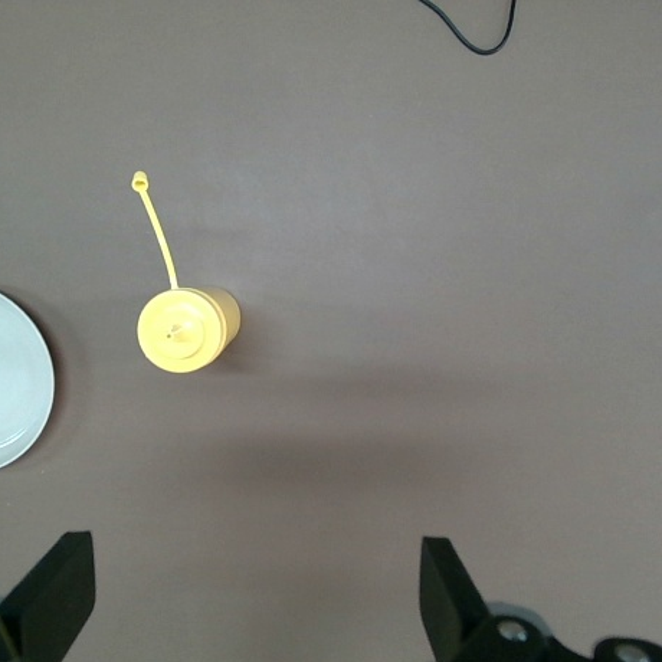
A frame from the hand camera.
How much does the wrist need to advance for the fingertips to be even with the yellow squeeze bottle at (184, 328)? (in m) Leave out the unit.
0.239
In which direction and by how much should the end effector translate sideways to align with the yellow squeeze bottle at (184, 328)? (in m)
left by 0.068
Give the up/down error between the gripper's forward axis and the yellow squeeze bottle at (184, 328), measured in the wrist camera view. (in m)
up by 0.046
